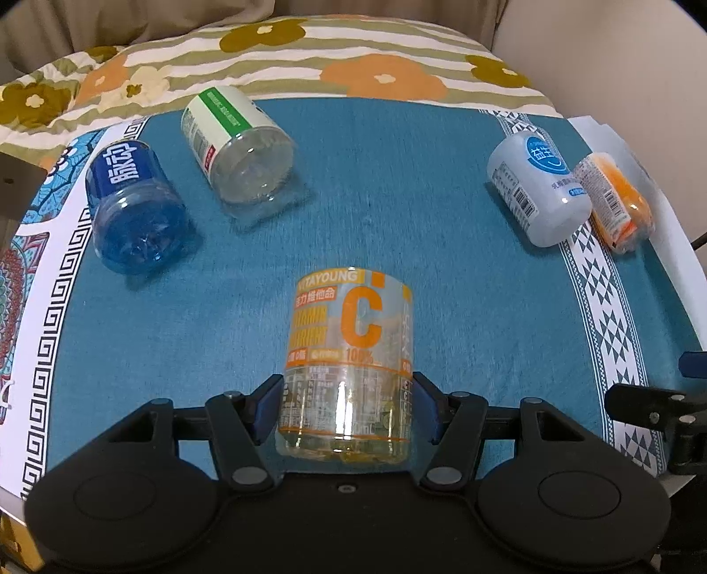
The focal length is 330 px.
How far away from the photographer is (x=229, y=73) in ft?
2.091

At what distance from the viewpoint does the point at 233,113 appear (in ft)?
0.595

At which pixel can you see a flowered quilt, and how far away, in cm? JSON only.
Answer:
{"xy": [354, 57], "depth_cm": 66.7}

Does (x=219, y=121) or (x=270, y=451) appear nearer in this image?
(x=270, y=451)

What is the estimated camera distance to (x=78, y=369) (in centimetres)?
16.7

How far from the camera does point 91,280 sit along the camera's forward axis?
19.4 cm

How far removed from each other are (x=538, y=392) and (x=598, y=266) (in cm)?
13.9

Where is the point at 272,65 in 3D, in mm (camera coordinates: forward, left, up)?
(640, 185, 593)

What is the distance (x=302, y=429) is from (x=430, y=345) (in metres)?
0.103

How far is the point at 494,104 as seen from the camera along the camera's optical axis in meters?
0.604

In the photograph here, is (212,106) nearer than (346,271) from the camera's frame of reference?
No

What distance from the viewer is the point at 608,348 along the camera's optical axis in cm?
19.5

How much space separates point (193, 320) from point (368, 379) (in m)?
0.125

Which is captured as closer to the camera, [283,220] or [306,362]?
[306,362]

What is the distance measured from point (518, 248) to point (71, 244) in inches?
14.50

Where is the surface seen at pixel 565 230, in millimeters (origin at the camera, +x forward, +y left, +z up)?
(201, -161, 56)

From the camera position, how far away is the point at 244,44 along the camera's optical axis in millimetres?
692

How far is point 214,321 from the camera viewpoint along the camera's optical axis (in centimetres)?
18.9
